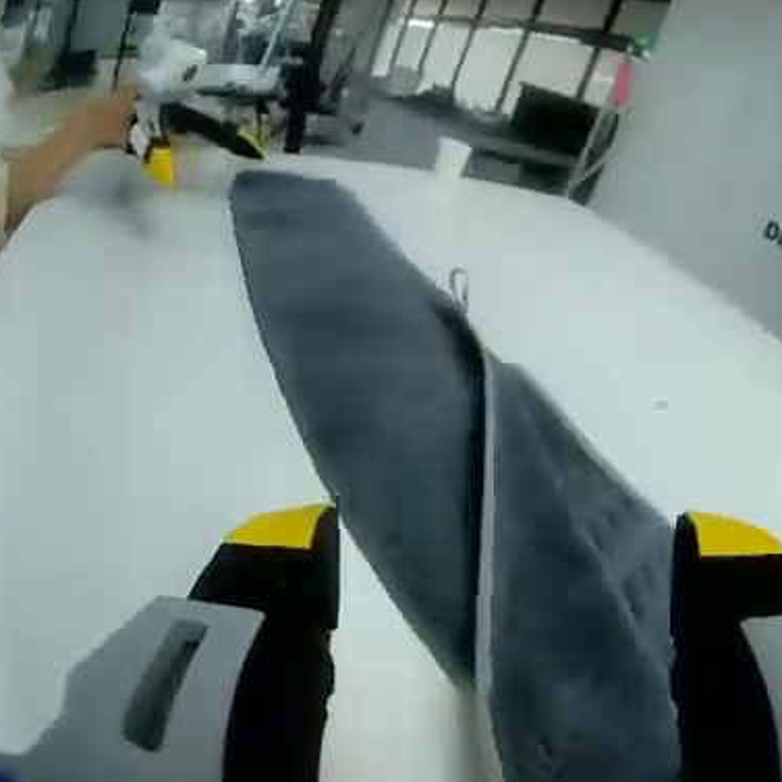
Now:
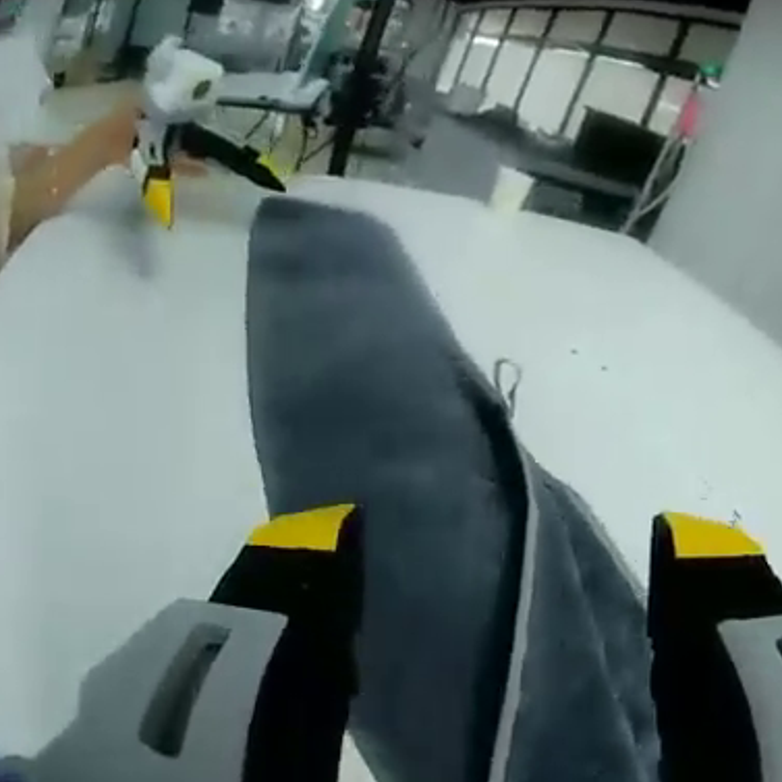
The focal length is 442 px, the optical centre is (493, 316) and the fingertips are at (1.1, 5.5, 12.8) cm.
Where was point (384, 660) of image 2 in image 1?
[383, 528]
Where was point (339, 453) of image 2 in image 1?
[338, 360]
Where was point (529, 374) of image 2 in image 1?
[482, 291]
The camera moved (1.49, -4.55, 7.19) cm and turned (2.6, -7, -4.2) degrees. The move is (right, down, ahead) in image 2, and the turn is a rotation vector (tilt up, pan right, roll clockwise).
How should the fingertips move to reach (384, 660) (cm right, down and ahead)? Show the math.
Match in image 1: (383, 528)
Lens distortion: too large to triangulate
Depth ≈ 14.0 cm
Right of the camera ≈ -4.6 cm
Down from the camera ≈ 14.6 cm
Offset = (right, down, depth) − fingertips = (-4.6, 14.6, 14.0) − (1.1, 5.5, 12.8) = (-5.7, 9.1, 1.2) cm
If I closed now, would that point be between the fingertips? no
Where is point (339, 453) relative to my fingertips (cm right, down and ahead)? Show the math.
Match in image 1: (338, 360)
Lens distortion: too large to triangulate
Depth ≈ 23.2 cm
Right of the camera ≈ -8.8 cm
Down from the camera ≈ 7.8 cm
Offset = (right, down, depth) − fingertips = (-8.8, 7.8, 23.2) − (1.1, 5.5, 12.8) = (-9.9, 2.3, 10.4) cm
If I closed now, would that point be between the fingertips? no
